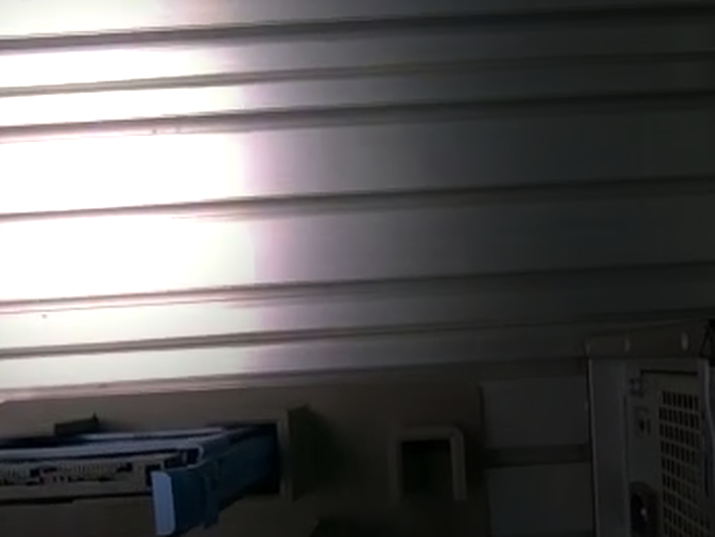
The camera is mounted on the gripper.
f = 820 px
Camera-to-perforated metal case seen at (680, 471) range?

10.4 inches

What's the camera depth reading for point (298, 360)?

14.7 inches

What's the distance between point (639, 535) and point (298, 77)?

9.8 inches

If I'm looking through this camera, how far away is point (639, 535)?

12.3 inches

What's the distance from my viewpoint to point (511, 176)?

14.7 inches

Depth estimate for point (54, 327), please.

15.2 inches

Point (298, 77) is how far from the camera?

15.2 inches

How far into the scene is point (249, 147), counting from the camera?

15.2 inches

